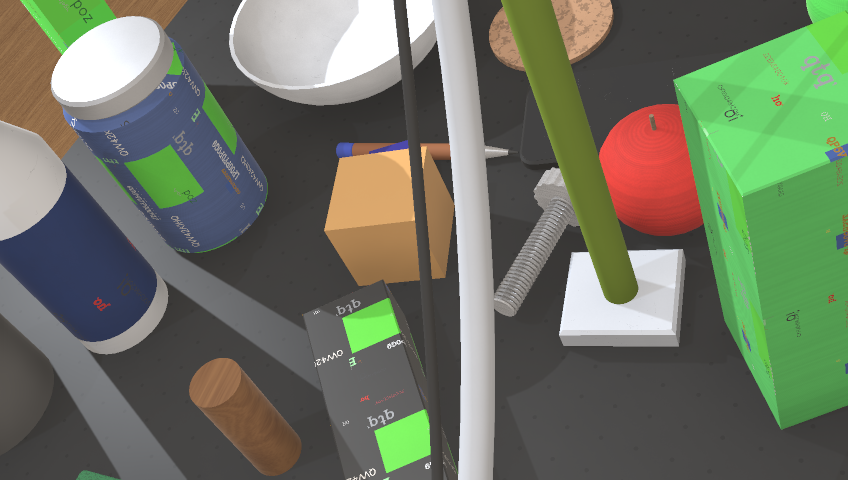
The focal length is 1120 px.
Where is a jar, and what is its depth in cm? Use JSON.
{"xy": [160, 133], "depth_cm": 65.7}
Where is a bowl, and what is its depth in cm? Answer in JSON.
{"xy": [326, 46], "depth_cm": 82.9}
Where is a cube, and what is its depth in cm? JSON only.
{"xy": [387, 217], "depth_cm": 63.1}
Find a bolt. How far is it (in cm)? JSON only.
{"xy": [537, 243], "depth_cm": 62.3}
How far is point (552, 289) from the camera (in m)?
0.63
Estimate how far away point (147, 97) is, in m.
0.65
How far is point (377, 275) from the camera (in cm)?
67.0
